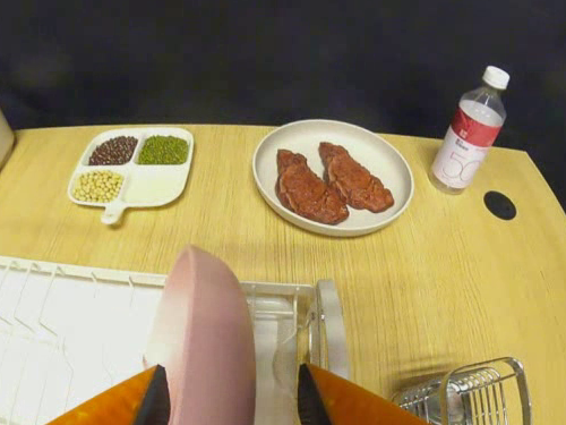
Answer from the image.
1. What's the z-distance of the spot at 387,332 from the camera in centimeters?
It's about 32.2 centimeters away.
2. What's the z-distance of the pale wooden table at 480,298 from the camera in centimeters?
It's about 35.2 centimeters away.
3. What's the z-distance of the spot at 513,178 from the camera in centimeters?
It's about 48.8 centimeters away.
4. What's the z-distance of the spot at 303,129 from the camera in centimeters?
It's about 48.1 centimeters away.
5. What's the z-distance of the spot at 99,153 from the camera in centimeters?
It's about 44.5 centimeters away.
